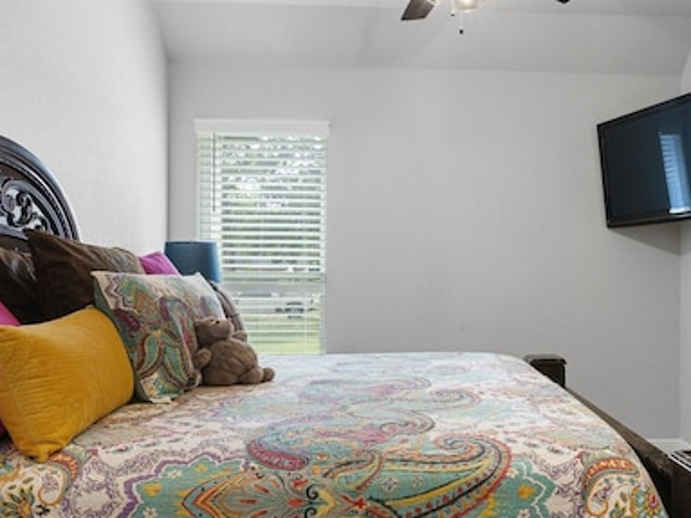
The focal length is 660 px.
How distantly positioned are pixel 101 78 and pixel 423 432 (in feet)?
8.85

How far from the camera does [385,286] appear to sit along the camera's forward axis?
14.5ft

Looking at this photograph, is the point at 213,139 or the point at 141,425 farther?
the point at 213,139

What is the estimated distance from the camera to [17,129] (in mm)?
2739

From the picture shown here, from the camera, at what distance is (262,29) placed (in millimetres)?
4292

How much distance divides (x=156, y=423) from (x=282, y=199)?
2.91 meters

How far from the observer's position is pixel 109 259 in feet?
7.45

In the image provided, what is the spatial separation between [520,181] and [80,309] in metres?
3.12

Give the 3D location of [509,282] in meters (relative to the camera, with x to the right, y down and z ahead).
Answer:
(1.12, 0.16, 4.36)

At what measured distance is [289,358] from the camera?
3016 millimetres

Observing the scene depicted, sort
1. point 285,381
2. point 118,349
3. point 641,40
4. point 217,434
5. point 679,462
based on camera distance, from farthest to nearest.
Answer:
point 641,40 → point 285,381 → point 118,349 → point 217,434 → point 679,462

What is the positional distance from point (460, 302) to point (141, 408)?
2821mm

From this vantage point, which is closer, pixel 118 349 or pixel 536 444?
pixel 536 444

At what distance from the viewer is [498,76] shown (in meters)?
4.38

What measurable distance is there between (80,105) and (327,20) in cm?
167

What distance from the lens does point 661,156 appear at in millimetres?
3807

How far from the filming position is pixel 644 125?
3893 mm

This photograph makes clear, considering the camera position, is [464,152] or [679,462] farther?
[464,152]

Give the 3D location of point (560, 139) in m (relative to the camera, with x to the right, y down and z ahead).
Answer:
(1.46, -0.81, 4.37)

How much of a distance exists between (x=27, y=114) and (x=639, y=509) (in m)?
2.63

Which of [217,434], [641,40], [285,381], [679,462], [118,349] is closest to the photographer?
[679,462]

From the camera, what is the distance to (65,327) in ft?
5.71

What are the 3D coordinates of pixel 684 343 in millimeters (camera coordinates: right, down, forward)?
(2305, 576, 4207)
